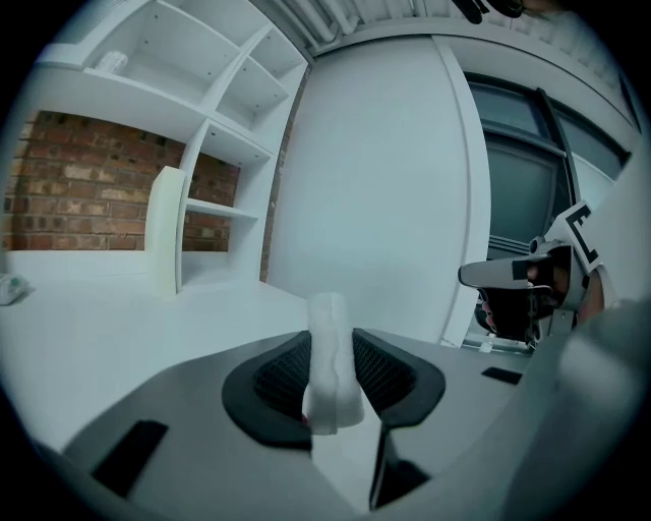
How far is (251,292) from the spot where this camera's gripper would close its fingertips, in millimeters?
408

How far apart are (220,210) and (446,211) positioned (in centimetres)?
80.8

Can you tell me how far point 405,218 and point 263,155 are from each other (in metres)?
0.61

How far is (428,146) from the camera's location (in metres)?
0.52

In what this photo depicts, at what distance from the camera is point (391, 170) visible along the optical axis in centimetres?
60.7

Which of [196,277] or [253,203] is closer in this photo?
[196,277]

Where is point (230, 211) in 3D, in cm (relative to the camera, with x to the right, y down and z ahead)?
(-29.5, -14.5, 41.1)

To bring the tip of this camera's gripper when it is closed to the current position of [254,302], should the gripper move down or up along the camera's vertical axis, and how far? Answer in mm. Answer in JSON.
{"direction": "down", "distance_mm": 65}

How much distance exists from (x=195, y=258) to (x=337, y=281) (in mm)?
624

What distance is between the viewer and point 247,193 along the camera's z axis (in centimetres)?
55.6

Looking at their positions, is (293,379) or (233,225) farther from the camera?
(233,225)

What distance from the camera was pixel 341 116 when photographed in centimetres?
69.9

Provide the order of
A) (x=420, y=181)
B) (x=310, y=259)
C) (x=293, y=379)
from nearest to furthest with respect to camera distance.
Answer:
1. (x=293, y=379)
2. (x=420, y=181)
3. (x=310, y=259)

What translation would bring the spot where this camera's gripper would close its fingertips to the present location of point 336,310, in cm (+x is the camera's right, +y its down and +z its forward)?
(-0.1, -1.4, 0.1)

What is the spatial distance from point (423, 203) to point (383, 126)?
0.45 m

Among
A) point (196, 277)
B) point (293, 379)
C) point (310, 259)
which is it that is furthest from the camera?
point (310, 259)

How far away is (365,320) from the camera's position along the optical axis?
677mm

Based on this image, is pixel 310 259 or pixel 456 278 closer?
pixel 456 278

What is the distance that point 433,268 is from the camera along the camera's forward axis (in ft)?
1.79

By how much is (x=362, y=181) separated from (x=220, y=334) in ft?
2.48

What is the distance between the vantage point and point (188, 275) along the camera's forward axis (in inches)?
15.61

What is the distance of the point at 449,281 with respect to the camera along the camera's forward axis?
0.52 metres

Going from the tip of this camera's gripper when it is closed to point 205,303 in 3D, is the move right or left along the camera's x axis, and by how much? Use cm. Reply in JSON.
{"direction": "left", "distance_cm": 30.0}

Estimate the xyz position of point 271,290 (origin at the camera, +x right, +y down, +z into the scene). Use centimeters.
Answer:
(-18.8, 10.7, 49.1)

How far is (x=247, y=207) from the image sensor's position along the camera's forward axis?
1.821 feet

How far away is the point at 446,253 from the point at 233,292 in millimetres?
769

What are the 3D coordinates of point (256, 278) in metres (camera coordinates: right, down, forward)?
(-0.266, 0.074, 0.547)
